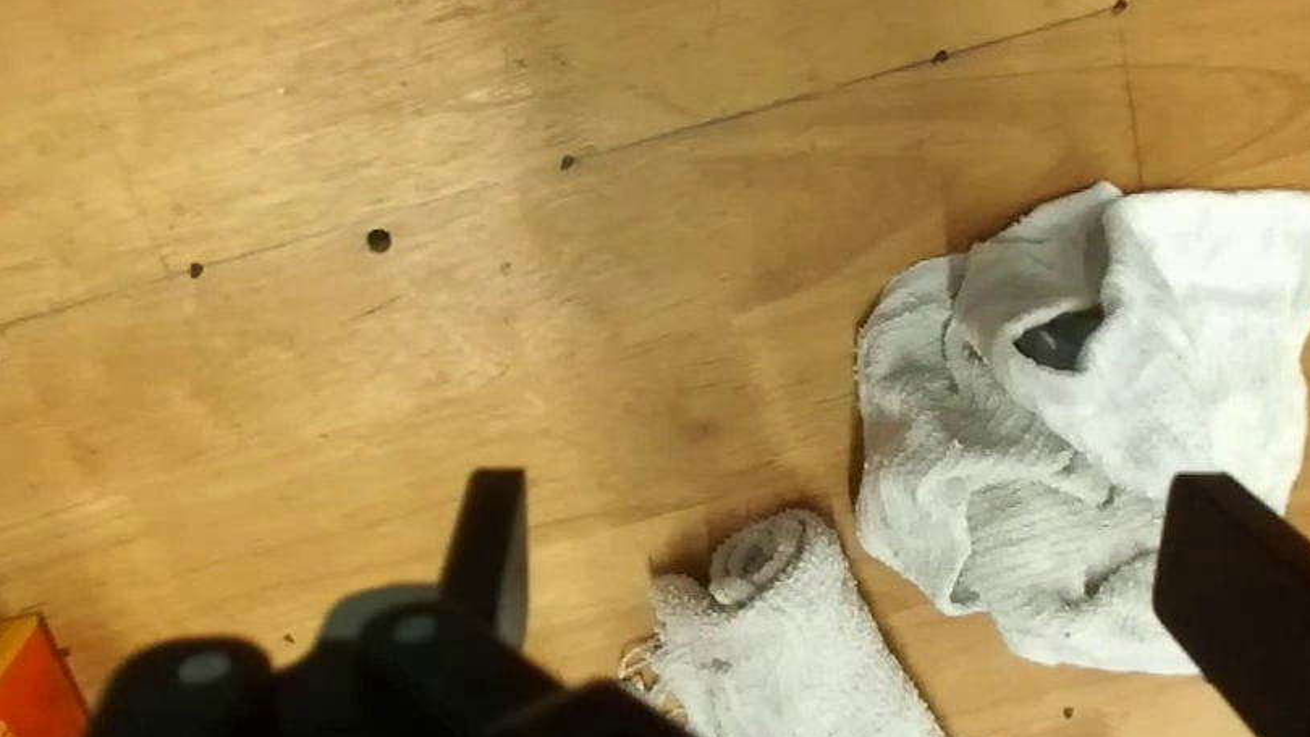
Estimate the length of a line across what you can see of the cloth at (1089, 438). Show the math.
Actual size ≈ 18.3 cm
Opposite edges: (1080, 665), (1100, 184)
Apparent size = √((1100 - 1080)² + (665 - 184)²) = 481 px
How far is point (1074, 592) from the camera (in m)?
0.452
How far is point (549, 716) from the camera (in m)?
0.094
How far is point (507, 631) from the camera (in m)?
0.131
